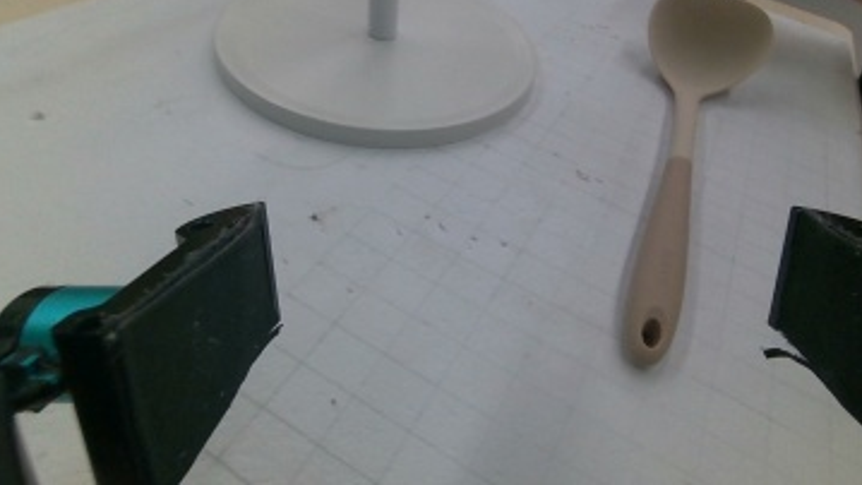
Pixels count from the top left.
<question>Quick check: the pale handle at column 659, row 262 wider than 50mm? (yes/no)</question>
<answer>No</answer>
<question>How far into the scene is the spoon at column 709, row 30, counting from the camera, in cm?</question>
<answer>Estimated at 38.3cm.</answer>
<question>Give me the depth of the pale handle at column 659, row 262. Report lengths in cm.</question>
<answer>23.7cm or so.</answer>
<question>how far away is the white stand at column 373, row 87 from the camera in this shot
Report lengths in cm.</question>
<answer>Approximately 30.5cm.</answer>
